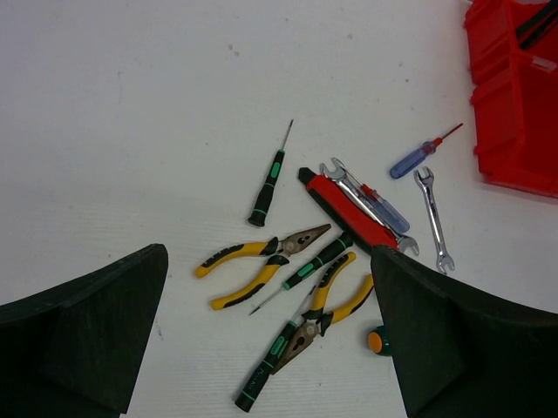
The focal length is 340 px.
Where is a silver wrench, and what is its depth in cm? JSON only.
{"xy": [425, 182], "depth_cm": 47.2}
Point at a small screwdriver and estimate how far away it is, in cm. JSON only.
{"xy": [429, 147], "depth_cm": 47.5}
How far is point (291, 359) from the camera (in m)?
0.36
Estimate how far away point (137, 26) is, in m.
0.40
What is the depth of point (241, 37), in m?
0.44
